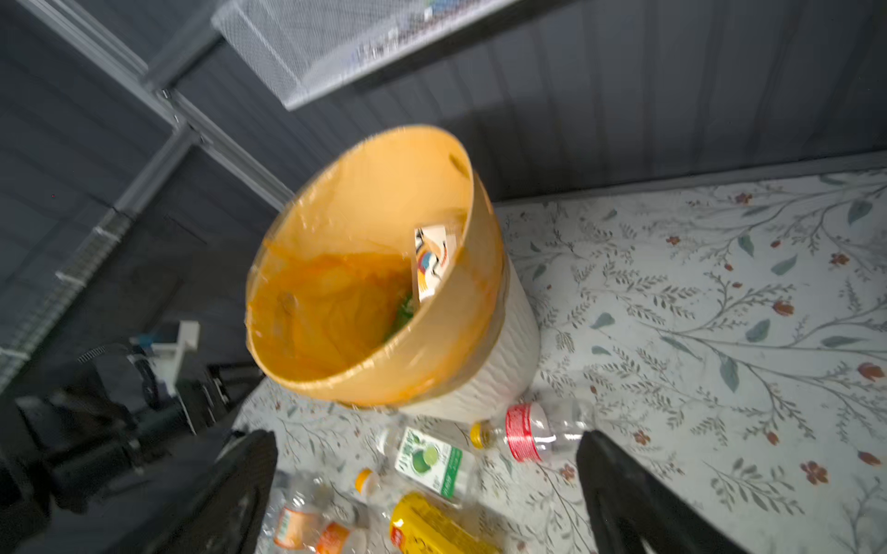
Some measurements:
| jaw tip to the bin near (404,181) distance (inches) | 13.3 |
